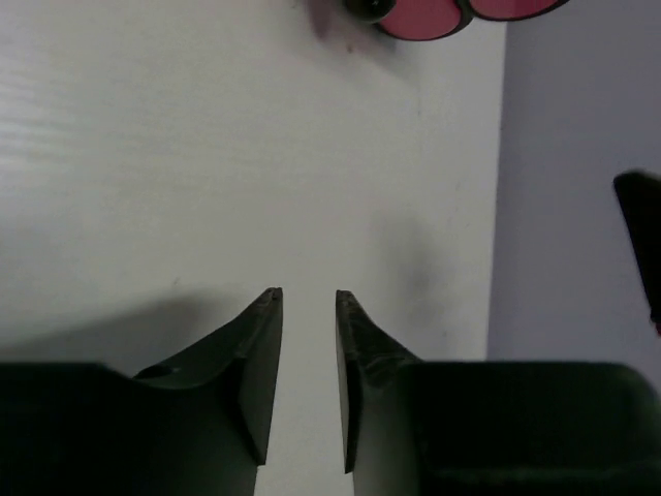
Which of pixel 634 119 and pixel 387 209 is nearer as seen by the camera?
pixel 387 209

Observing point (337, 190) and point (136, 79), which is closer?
point (136, 79)

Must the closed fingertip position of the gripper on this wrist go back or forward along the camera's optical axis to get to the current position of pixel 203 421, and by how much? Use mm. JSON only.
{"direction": "back", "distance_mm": 91}

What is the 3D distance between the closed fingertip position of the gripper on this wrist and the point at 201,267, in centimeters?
6.2

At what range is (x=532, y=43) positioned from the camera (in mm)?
588

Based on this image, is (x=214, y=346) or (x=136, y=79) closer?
(x=214, y=346)

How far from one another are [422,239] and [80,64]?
30.7cm

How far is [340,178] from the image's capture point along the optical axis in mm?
266

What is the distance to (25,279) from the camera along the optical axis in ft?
0.427

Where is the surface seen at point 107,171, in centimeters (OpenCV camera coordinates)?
(-7.9, -3.0, 14.8)

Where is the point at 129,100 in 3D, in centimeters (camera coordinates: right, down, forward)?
(-7.3, -5.7, 15.2)

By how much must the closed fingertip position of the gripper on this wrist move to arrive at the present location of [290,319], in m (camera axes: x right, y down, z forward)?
(-0.013, 0.023, 0.088)

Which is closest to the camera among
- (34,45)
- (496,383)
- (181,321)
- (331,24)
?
(496,383)

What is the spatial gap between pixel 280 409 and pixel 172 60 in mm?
190

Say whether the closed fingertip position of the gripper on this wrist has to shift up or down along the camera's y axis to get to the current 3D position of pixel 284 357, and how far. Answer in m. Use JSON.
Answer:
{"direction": "down", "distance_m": 0.044}

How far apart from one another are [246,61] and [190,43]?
32 millimetres

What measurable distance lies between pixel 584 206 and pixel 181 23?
1.903 feet

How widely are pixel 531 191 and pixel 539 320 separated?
193 millimetres

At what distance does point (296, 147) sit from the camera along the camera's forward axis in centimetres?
22.9

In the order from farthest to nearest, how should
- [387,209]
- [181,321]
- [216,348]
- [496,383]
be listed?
1. [387,209]
2. [181,321]
3. [216,348]
4. [496,383]

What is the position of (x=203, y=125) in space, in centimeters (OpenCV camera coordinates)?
(-5.3, -5.6, 17.9)

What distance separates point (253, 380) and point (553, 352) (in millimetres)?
625

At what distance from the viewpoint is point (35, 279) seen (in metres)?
0.133

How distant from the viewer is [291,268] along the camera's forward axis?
23.5 cm

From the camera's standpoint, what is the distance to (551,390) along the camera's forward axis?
3.3 centimetres

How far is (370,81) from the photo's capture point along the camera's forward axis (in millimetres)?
286

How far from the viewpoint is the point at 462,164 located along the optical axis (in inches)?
17.81
